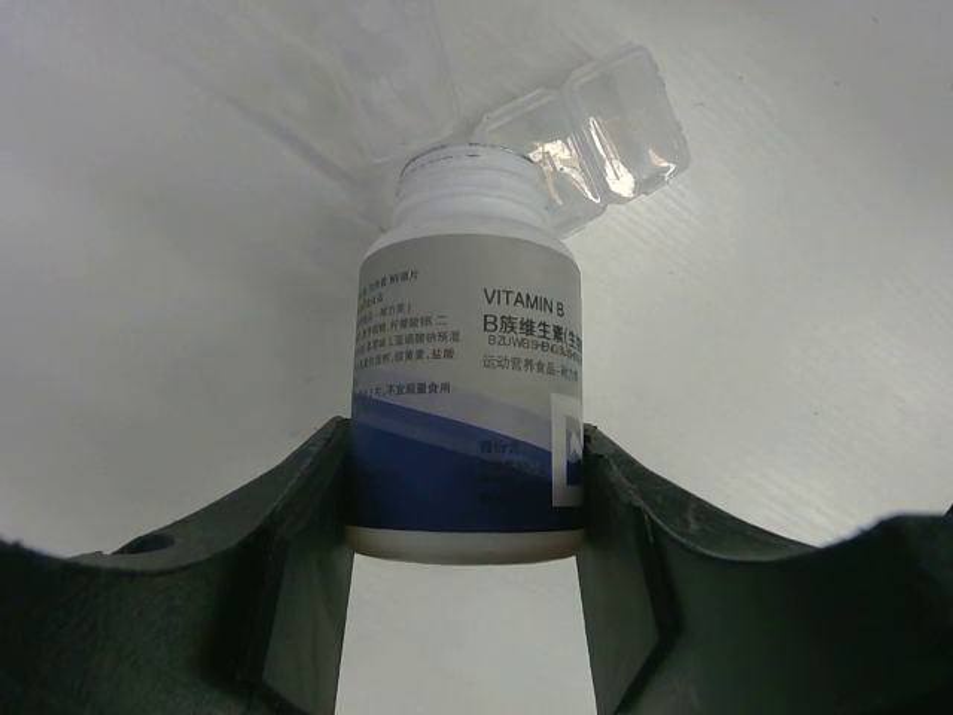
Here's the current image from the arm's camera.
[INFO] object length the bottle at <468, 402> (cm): 8.3
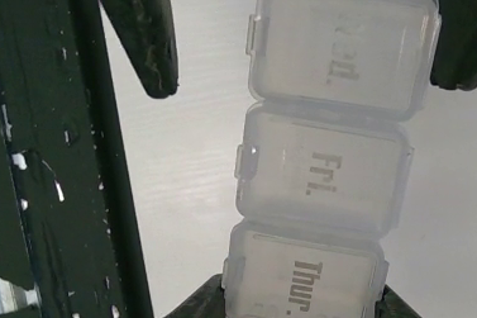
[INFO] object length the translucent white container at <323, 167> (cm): 4.2
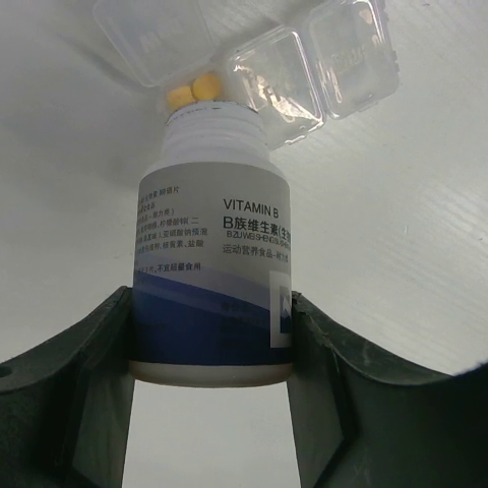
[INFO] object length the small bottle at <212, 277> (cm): 8.2
